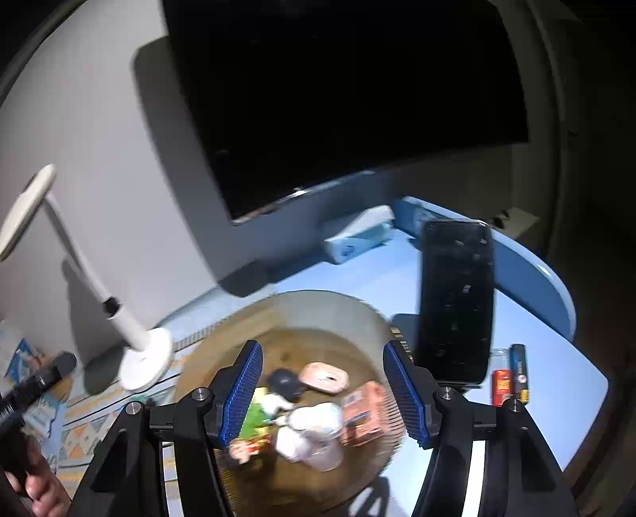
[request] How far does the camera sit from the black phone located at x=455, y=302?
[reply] 20.6 centimeters
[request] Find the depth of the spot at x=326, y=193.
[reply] 48.6 centimeters
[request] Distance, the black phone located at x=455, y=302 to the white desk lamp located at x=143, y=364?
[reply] 51.8 centimeters
